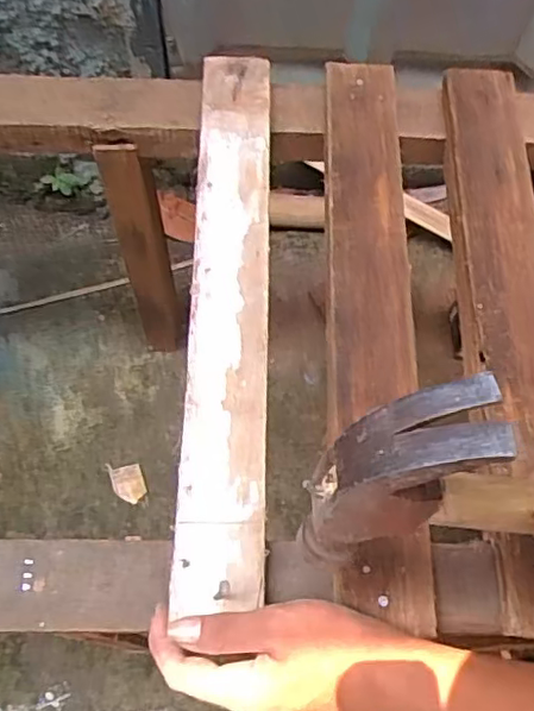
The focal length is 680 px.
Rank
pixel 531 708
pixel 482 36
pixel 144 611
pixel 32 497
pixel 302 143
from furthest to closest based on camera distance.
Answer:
pixel 482 36, pixel 32 497, pixel 302 143, pixel 144 611, pixel 531 708

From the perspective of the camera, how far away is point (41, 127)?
1.932ft

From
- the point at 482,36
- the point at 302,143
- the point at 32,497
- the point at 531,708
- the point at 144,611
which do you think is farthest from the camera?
the point at 482,36

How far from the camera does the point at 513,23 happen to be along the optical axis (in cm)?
93.5

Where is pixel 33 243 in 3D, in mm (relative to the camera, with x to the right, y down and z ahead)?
(-356, -171, 1046)

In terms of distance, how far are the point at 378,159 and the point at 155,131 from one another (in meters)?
0.195

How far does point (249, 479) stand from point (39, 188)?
30.21 inches

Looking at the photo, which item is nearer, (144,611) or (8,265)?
(144,611)

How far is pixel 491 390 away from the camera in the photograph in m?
0.257

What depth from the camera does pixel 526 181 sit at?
1.773 ft

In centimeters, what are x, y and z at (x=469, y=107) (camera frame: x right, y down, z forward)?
(17.0, -20.9, 57.1)

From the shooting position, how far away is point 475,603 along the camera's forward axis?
41.2cm

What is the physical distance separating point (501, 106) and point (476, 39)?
45.5cm

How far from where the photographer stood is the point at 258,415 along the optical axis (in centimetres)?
44.6

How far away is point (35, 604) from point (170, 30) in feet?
2.489

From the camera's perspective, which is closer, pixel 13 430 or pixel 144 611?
pixel 144 611

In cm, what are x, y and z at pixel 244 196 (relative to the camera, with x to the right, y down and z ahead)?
(-1.7, -12.3, 52.7)

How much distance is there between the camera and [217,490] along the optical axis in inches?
16.56

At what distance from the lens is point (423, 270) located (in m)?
1.017

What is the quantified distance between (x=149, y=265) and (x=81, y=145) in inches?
6.92

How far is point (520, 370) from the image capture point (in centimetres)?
46.0

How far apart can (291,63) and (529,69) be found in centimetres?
35.6

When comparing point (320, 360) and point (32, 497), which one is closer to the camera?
point (32, 497)
